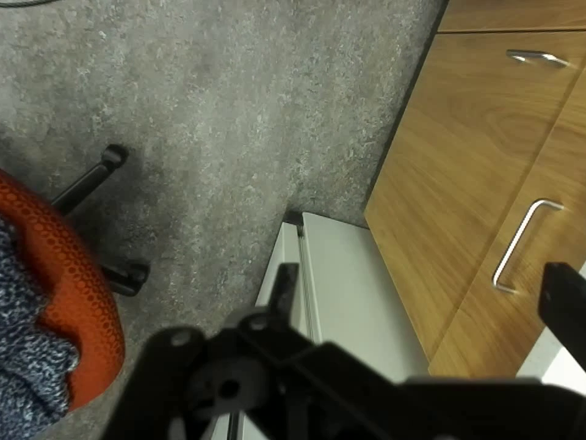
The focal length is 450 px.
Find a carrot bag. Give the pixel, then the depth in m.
carrot bag not visible
